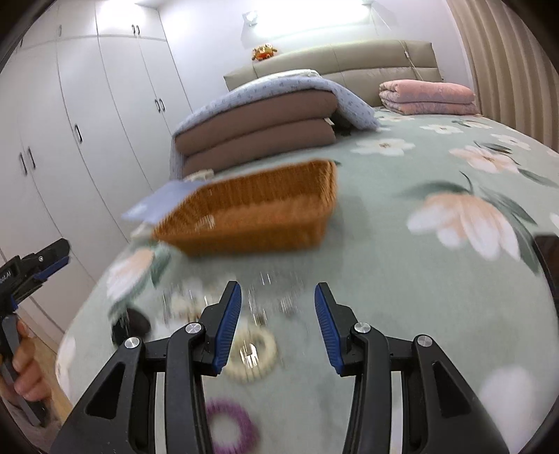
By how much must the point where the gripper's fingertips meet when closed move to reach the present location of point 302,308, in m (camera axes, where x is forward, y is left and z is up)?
(0.072, -0.023, -0.039)

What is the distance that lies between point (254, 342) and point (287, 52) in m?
2.06

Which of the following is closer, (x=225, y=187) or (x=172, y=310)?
(x=172, y=310)

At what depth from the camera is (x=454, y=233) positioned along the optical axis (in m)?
0.20

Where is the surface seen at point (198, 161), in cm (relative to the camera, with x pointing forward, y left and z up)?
(77.3, 31.7, 27.9)

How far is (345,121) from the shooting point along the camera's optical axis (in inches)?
28.58

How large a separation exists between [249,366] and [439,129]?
0.96 meters

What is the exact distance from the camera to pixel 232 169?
753 mm

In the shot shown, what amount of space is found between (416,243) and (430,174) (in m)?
0.22

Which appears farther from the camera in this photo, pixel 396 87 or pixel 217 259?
pixel 396 87

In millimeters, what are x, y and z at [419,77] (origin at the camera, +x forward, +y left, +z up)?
(1133, -1168, 1286)

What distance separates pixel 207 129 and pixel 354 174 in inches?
22.39

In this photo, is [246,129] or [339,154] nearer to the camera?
[339,154]

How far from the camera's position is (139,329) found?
0.21 m

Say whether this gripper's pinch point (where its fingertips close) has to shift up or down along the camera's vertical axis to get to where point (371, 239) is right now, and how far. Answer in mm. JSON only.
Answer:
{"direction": "up", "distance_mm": 28}

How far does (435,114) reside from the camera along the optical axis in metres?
0.88

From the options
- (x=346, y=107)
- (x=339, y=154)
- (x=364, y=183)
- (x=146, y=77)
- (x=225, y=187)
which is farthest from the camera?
(x=146, y=77)

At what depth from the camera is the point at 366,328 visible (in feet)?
0.24

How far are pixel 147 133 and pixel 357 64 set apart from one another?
1739 mm

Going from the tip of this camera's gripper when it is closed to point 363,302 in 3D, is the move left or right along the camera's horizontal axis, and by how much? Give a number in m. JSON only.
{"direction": "right", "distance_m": 0.079}

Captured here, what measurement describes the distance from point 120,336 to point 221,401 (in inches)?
6.64

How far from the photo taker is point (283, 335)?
183 mm

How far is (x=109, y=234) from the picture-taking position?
986 millimetres

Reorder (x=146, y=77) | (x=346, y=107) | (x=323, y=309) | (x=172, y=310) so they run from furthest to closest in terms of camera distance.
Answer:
(x=146, y=77) > (x=346, y=107) > (x=172, y=310) > (x=323, y=309)

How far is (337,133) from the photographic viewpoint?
811mm

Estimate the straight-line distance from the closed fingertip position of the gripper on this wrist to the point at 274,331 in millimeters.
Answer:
83

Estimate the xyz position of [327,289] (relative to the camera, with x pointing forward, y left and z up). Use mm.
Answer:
(108, -25, -30)
